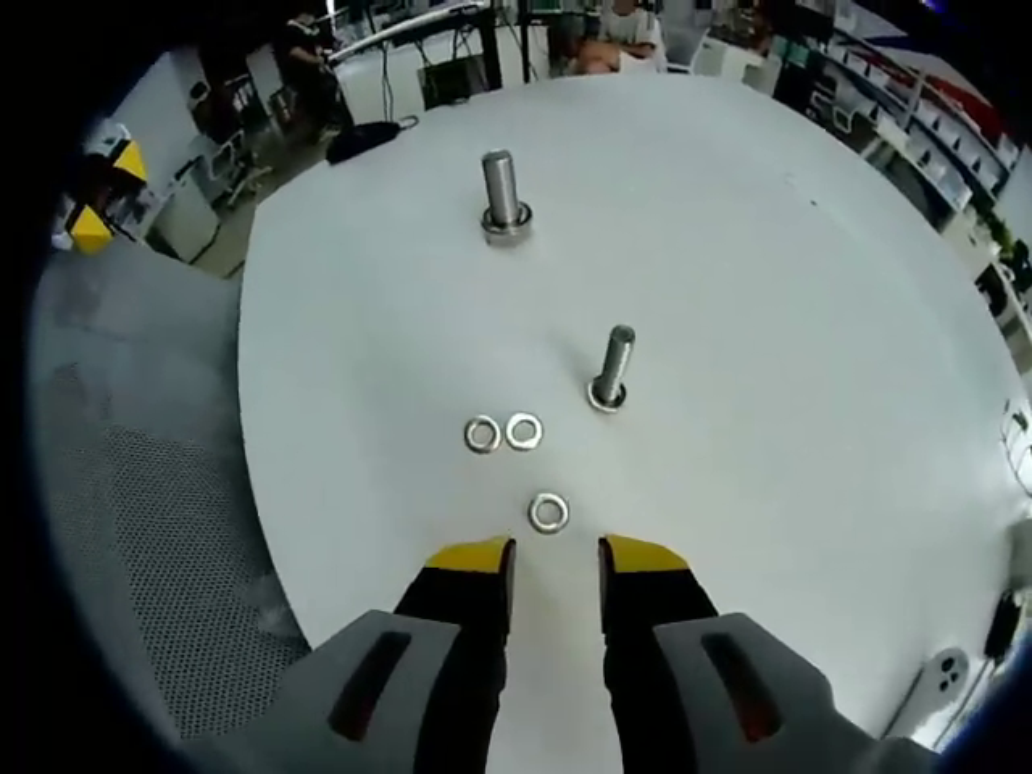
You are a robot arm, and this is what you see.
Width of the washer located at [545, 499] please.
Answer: 18 mm
